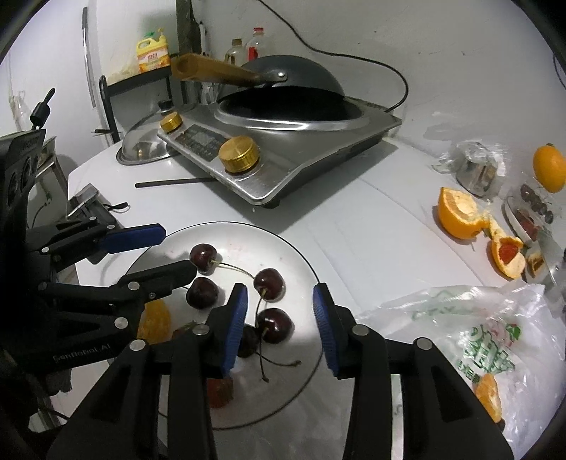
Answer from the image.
- The wok at (283, 95) and pixel (231, 380): which is further from the camera? Tell me briefly.
- The wok at (283, 95) sits farther back.
- Next, the distance between the wok at (283, 95) and pixel (248, 124). Report lengths in centimeters. Tell me briefly.
- That's roughly 12.0 cm.
- what is distance between pixel (289, 365) and pixel (397, 177)
Report lengths in centimeters. Tell me briefly.
- They're about 35.2 cm apart.
- Pixel (248, 124) and pixel (140, 335): which is further from the camera? Tell me briefly.
- Pixel (248, 124) is deeper.
- Tell me if pixel (261, 328) is nearer to the camera than 40 cm.
- yes
